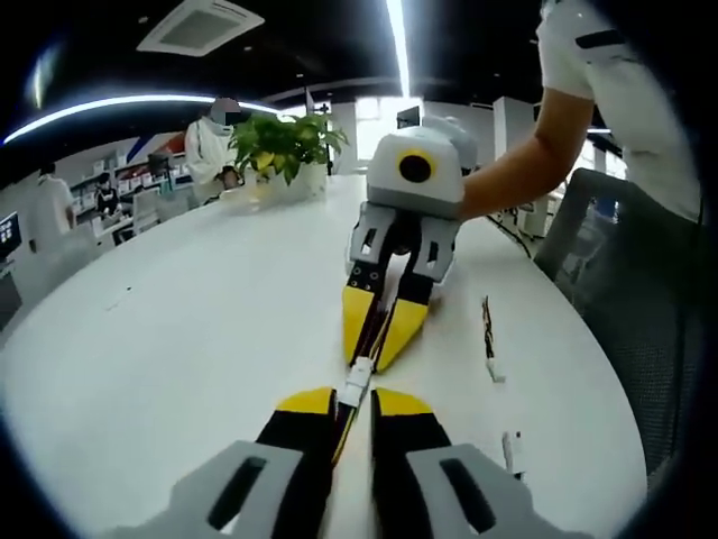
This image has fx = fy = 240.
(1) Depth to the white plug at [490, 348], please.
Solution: ~148 mm
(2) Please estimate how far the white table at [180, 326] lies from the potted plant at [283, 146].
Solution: ~579 mm
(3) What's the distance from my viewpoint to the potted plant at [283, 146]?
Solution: ~577 mm
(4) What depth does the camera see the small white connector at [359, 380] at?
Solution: ~126 mm
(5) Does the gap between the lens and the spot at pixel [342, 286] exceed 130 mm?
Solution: Yes
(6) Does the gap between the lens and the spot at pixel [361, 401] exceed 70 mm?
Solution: Yes
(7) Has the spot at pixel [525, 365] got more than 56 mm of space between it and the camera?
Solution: Yes
